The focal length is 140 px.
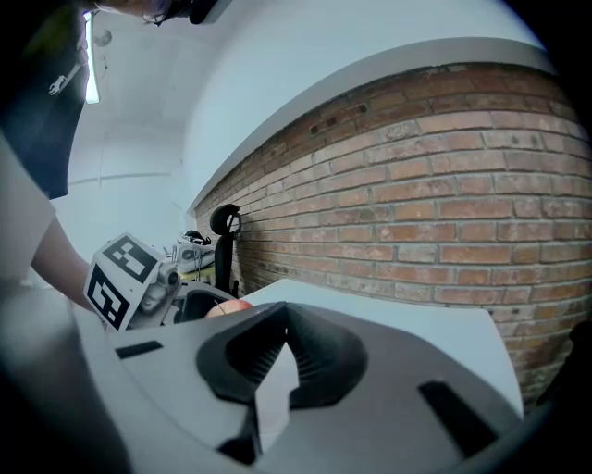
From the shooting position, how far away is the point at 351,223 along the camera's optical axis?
43.1 centimetres

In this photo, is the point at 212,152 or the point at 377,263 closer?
the point at 377,263

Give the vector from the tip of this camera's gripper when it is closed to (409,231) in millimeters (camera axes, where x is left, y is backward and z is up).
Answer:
(-324, -211, 64)

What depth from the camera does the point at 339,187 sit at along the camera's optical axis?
0.44 metres

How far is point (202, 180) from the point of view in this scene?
3.352 feet

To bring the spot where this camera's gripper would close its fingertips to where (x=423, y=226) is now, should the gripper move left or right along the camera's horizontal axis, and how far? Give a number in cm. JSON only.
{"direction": "right", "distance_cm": 35.0}

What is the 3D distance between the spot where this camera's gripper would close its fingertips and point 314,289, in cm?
47.1

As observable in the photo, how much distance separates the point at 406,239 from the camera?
32.5 centimetres

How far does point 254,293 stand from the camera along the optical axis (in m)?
0.55

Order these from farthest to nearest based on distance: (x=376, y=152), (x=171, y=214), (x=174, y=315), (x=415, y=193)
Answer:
(x=171, y=214), (x=376, y=152), (x=415, y=193), (x=174, y=315)

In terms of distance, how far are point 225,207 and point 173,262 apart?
2.371ft

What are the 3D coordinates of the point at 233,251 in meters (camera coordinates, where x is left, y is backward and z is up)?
(0.479, -1.070, -0.123)

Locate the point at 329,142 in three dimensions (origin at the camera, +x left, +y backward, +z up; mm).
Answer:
(-128, -427, 328)

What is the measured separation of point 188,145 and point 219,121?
1305mm

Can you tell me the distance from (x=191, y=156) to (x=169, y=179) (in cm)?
86.9

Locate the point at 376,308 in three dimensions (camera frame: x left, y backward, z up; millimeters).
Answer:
(-248, -356, -218)

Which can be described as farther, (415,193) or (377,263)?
(377,263)

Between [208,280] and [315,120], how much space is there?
1252mm

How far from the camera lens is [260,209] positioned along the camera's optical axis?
0.75 meters

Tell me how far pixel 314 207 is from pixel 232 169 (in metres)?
0.74

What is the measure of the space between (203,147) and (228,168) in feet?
1.57

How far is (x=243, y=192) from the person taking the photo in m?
0.84

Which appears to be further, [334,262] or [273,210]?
[273,210]

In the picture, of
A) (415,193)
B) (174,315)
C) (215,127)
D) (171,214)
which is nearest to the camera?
(174,315)

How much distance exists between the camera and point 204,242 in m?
1.12

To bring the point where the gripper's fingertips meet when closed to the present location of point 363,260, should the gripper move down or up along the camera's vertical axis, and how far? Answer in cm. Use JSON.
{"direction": "down", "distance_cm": 2.6}

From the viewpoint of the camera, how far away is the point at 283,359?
0.819 feet
